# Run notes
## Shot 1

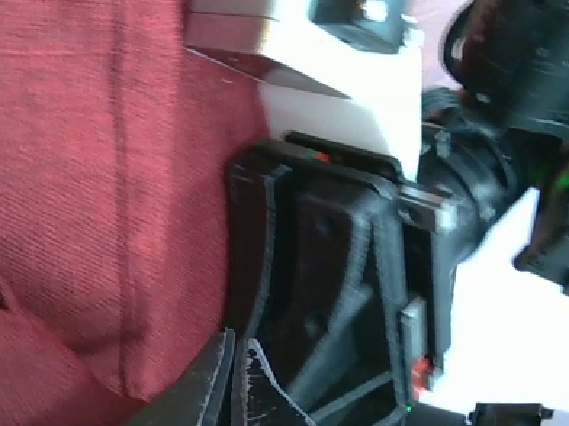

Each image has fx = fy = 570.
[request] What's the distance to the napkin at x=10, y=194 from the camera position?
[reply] Approximately 4.5 inches.
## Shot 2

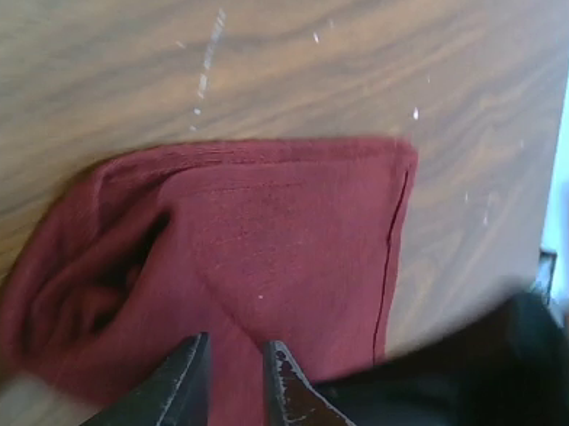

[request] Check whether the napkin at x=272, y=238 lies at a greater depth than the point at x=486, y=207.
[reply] No.
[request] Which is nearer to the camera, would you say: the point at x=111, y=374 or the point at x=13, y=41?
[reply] The point at x=13, y=41.
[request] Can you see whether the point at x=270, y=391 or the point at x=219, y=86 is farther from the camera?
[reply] The point at x=219, y=86.
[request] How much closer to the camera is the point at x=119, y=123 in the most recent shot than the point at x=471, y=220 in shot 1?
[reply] 2.3 inches.
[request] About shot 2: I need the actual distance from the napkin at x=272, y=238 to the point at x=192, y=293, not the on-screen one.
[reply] Approximately 1.8 inches.
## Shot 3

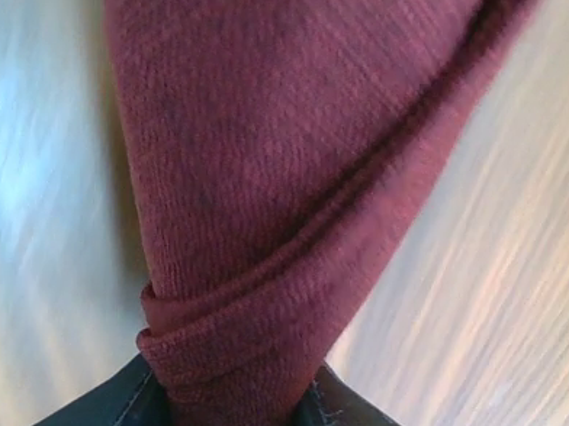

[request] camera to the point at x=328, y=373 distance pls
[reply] Approximately 4.5 inches.
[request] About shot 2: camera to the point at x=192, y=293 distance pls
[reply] Approximately 7.2 inches.
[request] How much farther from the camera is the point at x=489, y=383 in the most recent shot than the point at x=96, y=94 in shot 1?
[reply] 2.4 inches.
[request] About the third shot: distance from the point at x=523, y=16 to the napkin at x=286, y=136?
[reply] Approximately 2.2 inches.
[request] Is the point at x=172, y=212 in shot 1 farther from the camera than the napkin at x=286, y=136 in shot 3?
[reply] Yes.
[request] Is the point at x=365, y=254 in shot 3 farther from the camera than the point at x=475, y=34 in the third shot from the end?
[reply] No.
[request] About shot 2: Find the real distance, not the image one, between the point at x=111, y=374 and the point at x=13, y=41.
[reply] Approximately 3.6 inches.
